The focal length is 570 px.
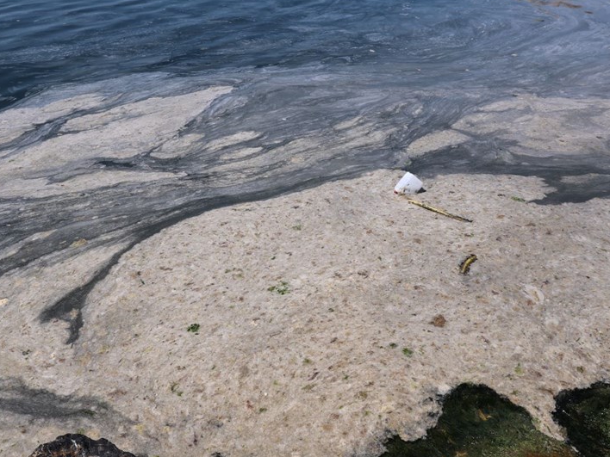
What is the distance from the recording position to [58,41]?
26.6 ft

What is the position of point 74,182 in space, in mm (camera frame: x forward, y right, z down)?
(4487, -1852, -367)

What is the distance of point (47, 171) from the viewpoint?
4.65 m

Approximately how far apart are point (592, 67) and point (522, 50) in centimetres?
99

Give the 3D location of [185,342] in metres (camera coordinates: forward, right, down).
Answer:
(2.85, -0.61, 0.58)

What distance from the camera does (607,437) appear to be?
2.37 m

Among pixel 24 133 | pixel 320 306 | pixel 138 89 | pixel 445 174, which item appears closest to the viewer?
pixel 320 306

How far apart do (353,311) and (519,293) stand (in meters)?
0.93

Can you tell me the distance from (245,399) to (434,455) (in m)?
0.84

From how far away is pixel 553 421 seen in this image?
245 centimetres

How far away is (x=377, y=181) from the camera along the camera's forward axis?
4.31 m

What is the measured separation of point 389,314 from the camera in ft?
9.72

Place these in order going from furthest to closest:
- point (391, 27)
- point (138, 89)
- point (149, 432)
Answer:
point (391, 27), point (138, 89), point (149, 432)

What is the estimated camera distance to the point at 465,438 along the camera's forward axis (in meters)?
2.39

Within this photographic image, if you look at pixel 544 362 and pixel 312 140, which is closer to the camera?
pixel 544 362

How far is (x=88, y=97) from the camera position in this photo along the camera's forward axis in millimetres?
6145

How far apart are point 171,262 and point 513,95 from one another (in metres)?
4.29

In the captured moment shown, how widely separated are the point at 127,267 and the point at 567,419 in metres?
2.49

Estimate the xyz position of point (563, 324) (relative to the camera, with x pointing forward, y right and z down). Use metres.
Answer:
(2.93, 1.31, 0.49)

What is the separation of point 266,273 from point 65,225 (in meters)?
1.66

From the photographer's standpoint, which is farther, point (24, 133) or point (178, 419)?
point (24, 133)

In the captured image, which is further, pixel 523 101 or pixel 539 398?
pixel 523 101

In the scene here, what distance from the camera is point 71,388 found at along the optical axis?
2.68 metres
